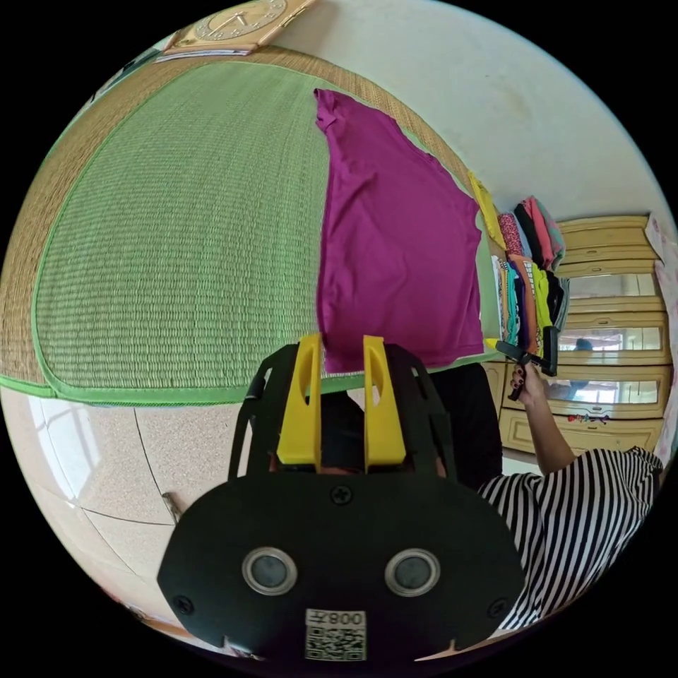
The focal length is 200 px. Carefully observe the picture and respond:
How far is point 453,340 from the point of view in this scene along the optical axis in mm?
369

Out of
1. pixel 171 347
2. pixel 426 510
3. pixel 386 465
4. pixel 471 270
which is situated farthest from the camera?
pixel 471 270

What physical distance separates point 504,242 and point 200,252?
129.9 centimetres

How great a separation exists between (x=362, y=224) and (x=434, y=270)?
18.0 cm

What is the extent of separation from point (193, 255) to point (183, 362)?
9.8cm

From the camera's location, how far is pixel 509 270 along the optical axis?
0.583 metres

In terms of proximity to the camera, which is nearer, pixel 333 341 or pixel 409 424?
pixel 409 424

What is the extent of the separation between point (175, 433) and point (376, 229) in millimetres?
811

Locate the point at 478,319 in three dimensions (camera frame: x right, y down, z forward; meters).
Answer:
(0.367, -0.068, 0.457)

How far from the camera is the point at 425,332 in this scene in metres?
0.313

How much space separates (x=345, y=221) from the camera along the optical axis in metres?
0.224

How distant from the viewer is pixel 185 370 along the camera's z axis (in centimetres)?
13.8

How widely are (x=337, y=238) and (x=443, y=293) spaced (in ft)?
0.816

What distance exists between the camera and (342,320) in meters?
0.220

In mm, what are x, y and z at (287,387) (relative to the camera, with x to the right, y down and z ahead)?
(-24, 19, 87)

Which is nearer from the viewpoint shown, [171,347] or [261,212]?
[171,347]

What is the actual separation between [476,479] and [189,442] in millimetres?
855

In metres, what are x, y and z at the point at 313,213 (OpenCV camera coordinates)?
(-0.033, -0.159, 0.209)

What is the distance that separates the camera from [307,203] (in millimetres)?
205

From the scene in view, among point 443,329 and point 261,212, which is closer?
point 261,212

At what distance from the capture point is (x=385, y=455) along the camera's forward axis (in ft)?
0.204

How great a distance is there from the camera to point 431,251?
33.9 cm

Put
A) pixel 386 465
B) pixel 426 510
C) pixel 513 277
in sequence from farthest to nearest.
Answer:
pixel 513 277
pixel 386 465
pixel 426 510
